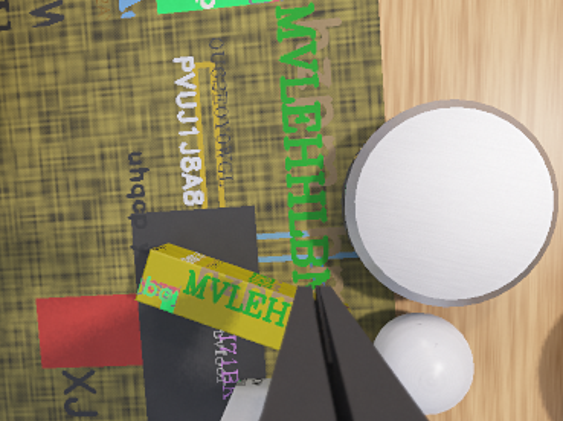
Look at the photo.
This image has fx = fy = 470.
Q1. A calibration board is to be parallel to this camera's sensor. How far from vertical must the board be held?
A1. 85 deg

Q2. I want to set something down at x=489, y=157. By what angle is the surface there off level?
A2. 0 deg

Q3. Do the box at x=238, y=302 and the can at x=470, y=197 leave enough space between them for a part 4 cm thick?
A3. no

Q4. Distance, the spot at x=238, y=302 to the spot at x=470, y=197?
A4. 11 cm

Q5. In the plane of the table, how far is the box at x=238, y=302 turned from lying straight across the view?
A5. 18 deg

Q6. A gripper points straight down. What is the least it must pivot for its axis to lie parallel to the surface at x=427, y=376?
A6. 83 deg

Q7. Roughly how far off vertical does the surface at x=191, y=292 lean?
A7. 90 deg

